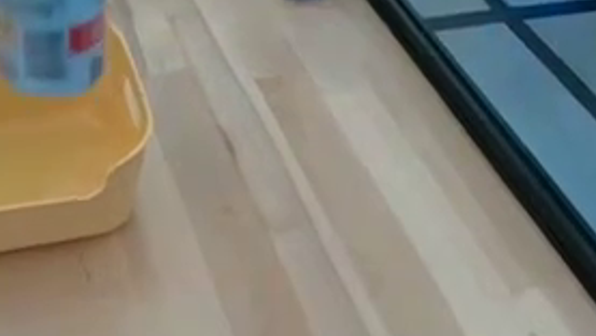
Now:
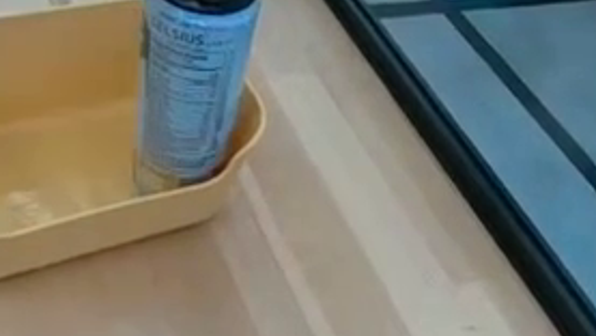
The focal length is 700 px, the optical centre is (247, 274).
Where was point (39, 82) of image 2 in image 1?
[108, 105]
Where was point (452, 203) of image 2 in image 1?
[510, 211]
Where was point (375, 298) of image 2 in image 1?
[432, 305]
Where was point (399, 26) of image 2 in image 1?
[455, 38]
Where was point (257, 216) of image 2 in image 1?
[315, 227]
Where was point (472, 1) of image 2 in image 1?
[535, 8]
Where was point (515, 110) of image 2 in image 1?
[582, 118]
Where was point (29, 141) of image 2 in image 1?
[98, 160]
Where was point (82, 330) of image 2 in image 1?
out of view
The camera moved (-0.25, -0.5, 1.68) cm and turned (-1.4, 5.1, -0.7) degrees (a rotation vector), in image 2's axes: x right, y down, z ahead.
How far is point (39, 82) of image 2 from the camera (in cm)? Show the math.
Match in image 1: (108, 105)
Lens distortion: small
With the camera's turn undone = (108, 105) rotated by (1.4, -5.1, 0.7) degrees = (43, 81)
Shift in x = 43 - 39 = 4 px, too small to triangulate
Estimated depth ≈ 45.5 cm
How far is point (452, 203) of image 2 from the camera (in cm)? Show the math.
Match in image 1: (510, 211)
Lens distortion: small
With the camera's turn undone = (510, 211) rotated by (1.4, -5.1, 0.7) degrees = (442, 199)
Shift in x = 442 - 452 = -10 px
Pixels from centre = 442 - 247 = 195 px
Depth = (focal length · move right - pixels from centre · move ahead) / shift = (700 · (-0.25) - 195 · 1.68) / (-10) = (-175 - 327.6) / (-10) = -502.6 / (-10) = 50.3 cm
